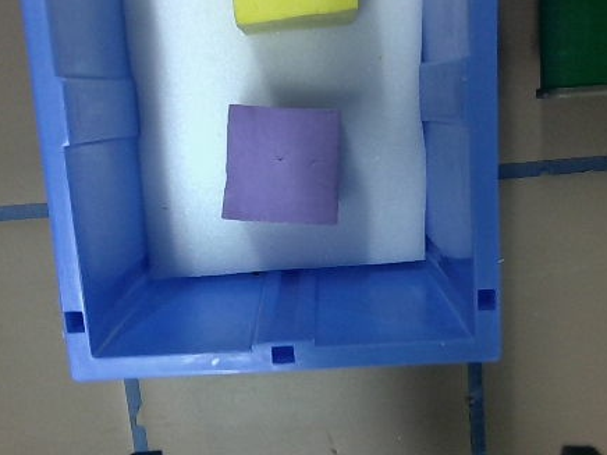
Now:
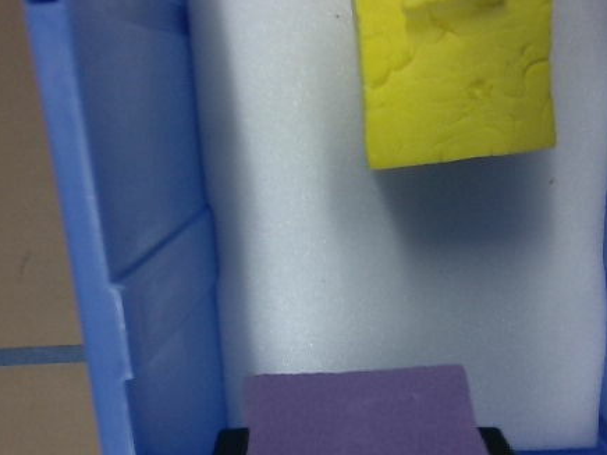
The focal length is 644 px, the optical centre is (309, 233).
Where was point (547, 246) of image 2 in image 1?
[380, 107]
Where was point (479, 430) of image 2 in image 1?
on the gripper
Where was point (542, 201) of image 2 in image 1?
[375, 72]
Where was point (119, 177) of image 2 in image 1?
[62, 12]
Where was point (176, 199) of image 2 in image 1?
[105, 55]
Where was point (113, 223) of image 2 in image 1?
[58, 39]
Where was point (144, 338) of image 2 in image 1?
[79, 129]
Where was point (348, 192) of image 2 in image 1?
[236, 66]
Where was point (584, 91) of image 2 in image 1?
out of view
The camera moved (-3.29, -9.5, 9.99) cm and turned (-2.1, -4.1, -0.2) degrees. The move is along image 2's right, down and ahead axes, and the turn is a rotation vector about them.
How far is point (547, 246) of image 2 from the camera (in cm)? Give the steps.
Match in image 1: (380, 107)
Lens distortion: small
With the camera's turn undone = (380, 107) rotated by (2.1, 4.1, 0.2) degrees = (428, 81)
Disparity in y = 81 - 246 = -165 px
Pixels from centre = 81 - 233 = -152 px
Depth = (focal length * move down - pixels from centre * move ahead) / disparity = (644 * (-9.5) - (-152) * 9.99) / (-165) = (-6118 - (-1518.48)) / (-165) = -4599.52 / (-165) = 27.9 cm
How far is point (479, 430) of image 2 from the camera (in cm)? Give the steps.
Match in image 1: it moves with the camera, so can't triangulate
Depth by eye: about 14.3 cm
